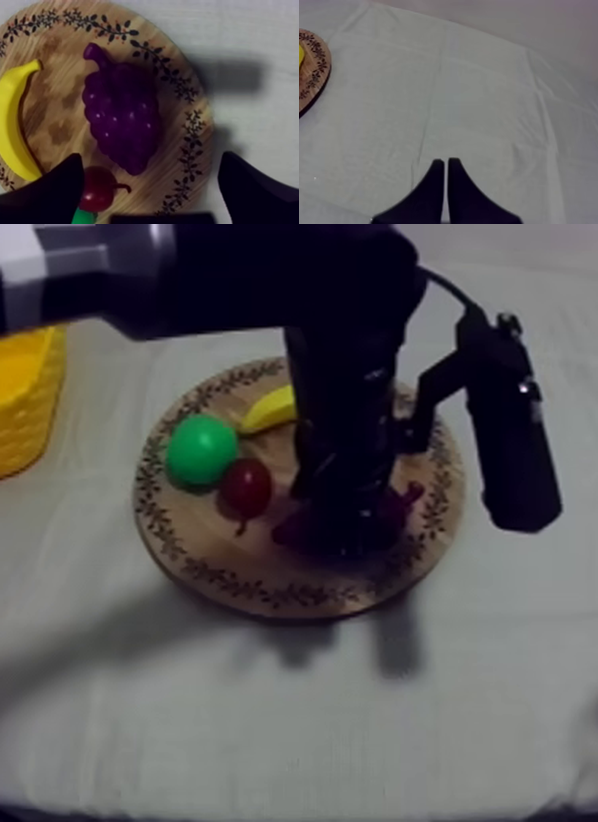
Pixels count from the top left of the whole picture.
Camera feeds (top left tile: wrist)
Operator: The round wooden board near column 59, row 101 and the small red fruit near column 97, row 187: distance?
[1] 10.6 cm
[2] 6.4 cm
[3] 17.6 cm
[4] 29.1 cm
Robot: [1] 10.6 cm
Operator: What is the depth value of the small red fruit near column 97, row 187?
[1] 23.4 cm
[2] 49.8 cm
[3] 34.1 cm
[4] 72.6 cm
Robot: [1] 23.4 cm
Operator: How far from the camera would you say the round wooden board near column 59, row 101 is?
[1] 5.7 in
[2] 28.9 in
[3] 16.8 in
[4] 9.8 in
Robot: [4] 9.8 in
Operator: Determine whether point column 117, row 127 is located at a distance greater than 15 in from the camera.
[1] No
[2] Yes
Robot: [1] No
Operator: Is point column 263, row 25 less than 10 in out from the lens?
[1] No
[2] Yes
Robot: [2] Yes
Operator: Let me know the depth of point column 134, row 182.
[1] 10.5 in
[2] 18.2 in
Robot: [1] 10.5 in
